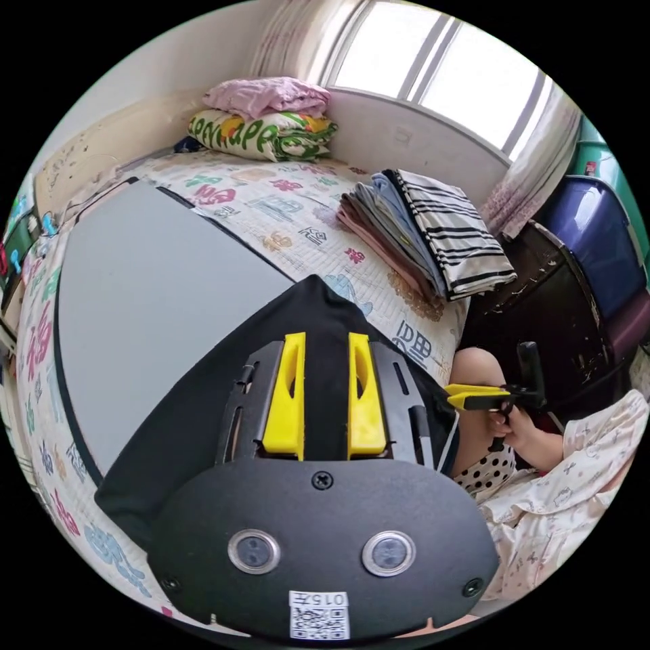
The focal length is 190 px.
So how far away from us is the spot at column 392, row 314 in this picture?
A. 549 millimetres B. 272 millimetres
A
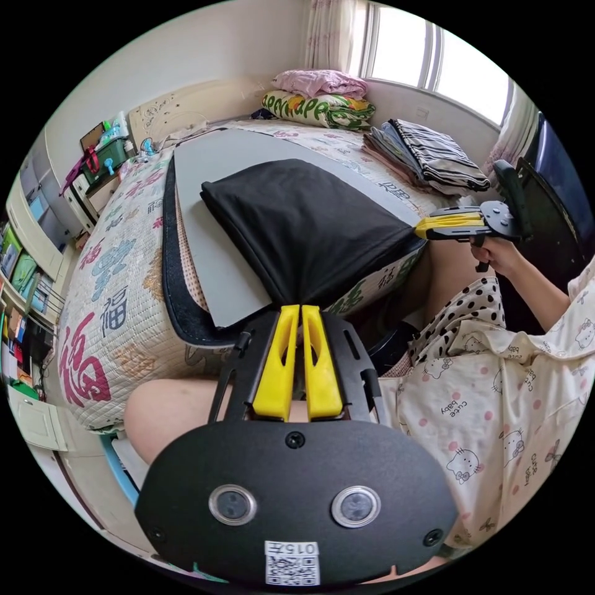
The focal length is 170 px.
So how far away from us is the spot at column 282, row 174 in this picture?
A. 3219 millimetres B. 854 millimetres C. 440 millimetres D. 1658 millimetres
C
